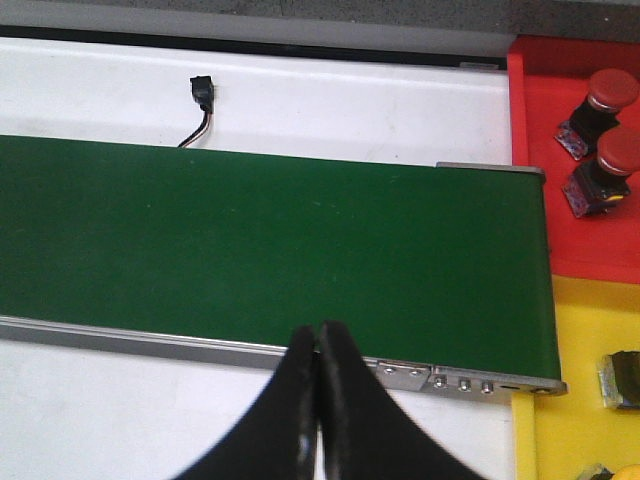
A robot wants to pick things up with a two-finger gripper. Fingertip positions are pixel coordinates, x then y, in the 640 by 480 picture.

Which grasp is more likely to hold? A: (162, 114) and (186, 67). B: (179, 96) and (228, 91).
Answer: B

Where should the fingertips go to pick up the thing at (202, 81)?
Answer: [[184, 101], [225, 94]]

